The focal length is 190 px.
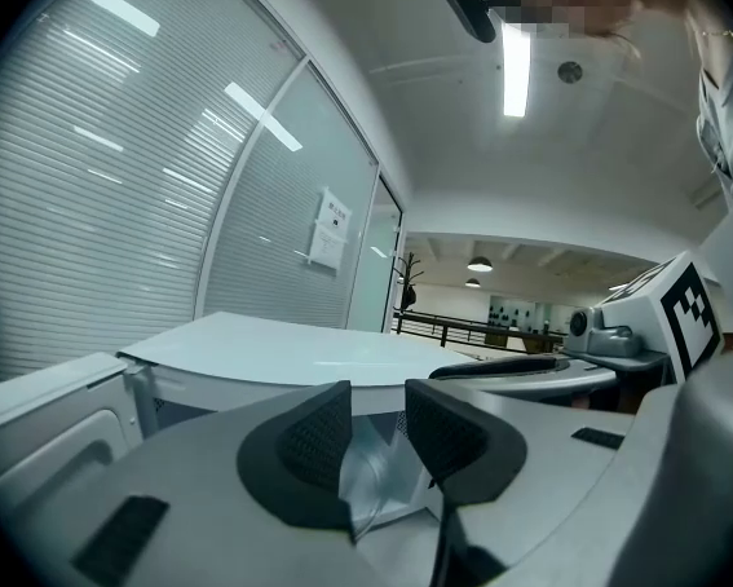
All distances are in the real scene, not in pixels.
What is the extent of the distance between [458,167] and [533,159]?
109.6 centimetres

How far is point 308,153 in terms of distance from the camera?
909mm

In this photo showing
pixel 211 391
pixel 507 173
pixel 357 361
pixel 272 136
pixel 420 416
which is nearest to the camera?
pixel 420 416

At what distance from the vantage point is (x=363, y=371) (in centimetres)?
19.4

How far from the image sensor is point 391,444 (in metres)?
0.266

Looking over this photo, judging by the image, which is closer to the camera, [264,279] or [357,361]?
[357,361]

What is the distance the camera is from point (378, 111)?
1397mm

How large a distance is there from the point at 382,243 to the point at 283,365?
1945mm

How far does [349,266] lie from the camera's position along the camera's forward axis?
1.450 meters

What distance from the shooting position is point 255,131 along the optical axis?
0.625m

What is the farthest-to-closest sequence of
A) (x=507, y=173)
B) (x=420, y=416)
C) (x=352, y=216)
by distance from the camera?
(x=507, y=173) > (x=352, y=216) > (x=420, y=416)

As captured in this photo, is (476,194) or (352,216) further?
(476,194)

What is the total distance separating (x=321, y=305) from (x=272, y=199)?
0.679 m

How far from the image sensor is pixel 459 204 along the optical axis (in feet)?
7.127

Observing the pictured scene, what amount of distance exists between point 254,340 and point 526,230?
2.660 m

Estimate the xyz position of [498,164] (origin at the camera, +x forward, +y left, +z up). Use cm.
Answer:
(198.1, -175.4, 172.7)

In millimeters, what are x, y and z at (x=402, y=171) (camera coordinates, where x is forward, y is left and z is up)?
(2053, -418, 1457)

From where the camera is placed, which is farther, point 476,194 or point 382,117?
point 476,194

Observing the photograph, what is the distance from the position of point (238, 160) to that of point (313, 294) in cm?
78.1

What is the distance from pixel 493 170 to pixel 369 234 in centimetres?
201.0

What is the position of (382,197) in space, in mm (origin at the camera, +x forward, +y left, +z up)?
(1847, -151, 982)

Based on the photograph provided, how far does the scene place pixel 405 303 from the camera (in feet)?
7.504

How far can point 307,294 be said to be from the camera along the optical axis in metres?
1.108
